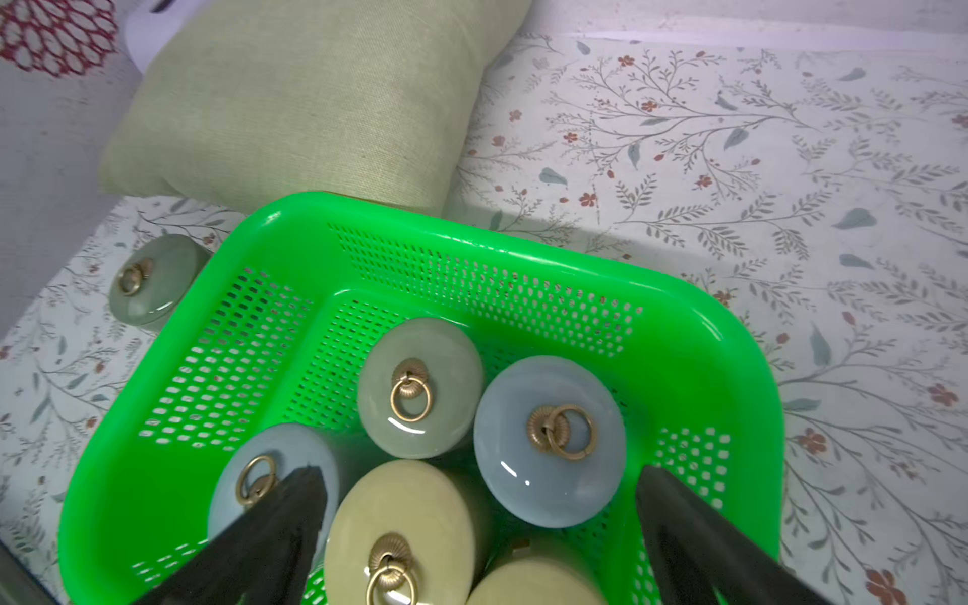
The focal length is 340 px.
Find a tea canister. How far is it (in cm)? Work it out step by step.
Pixel: (549, 429)
Opposite edges: (474, 441), (625, 441)
Size in pixels = 625 − 474 = 151 px
Physical size ≈ 7.9 cm
Distance from the camera = focal length × physical size ÷ size in pixels = 340 × 7.9 ÷ 151 = 17.8 cm
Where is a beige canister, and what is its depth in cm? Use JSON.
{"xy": [408, 540], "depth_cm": 16.8}
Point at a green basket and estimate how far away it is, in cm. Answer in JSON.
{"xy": [330, 267], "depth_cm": 32.1}
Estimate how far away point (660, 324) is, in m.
0.208
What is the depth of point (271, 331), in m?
0.301
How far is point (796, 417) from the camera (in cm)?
24.2
